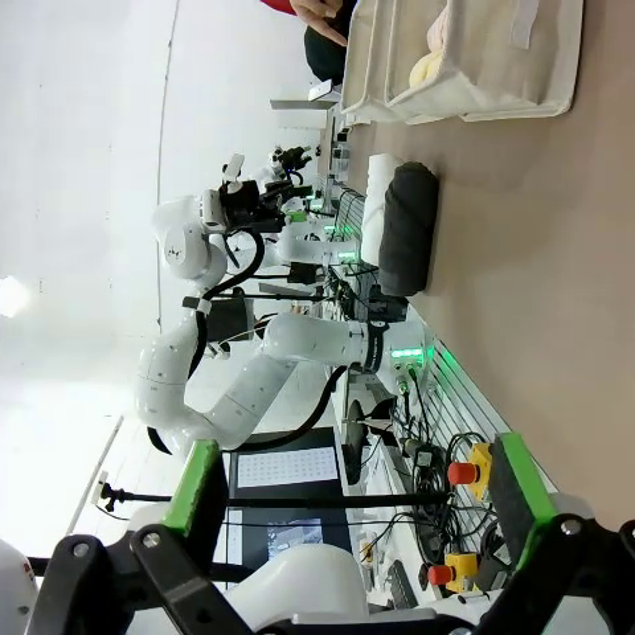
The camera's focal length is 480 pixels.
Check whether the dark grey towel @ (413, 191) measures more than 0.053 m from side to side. Yep.
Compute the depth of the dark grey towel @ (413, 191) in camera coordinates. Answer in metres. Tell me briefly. Maybe 0.704 m.
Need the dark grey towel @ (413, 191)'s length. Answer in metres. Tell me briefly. Approximately 0.210 m.
